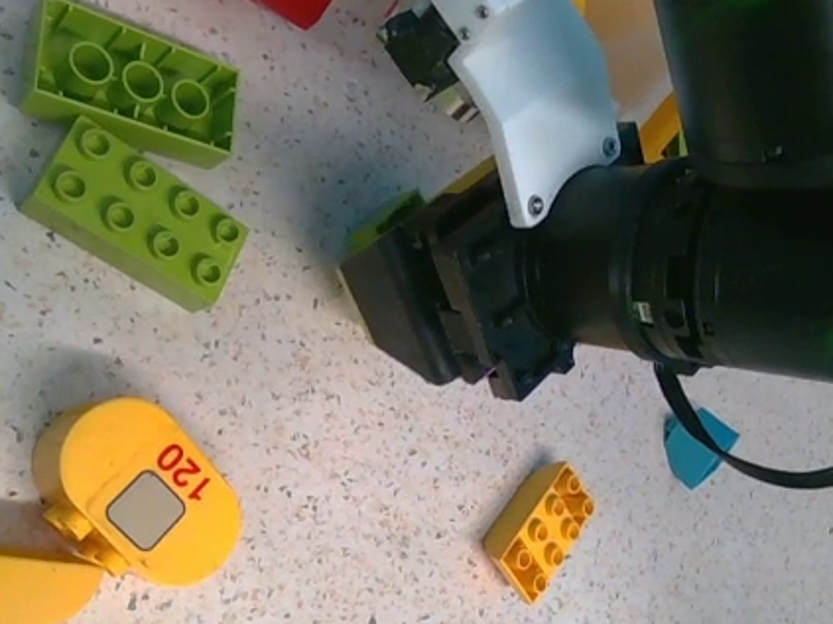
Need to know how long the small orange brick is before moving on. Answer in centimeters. 6.3
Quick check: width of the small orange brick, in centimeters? 3.7
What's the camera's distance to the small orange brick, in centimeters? 35.6
